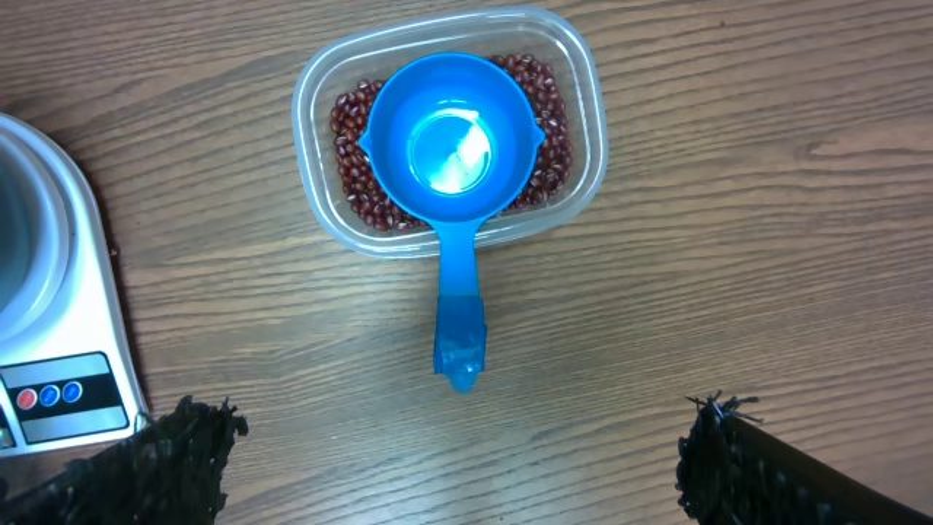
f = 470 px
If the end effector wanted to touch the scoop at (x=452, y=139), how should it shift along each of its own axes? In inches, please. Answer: Shift 0.3 inches left, 0.8 inches up and 8.2 inches forward.
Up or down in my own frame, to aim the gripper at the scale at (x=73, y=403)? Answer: Go down.
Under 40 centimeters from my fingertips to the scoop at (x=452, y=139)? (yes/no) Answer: yes
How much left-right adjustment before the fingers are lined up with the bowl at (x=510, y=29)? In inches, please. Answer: Just about 0.9 inches right.
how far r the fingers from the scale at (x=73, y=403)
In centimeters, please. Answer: Estimated at 32.9 centimeters.
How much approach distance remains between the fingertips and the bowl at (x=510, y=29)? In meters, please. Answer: 0.198 meters in the pointing direction.
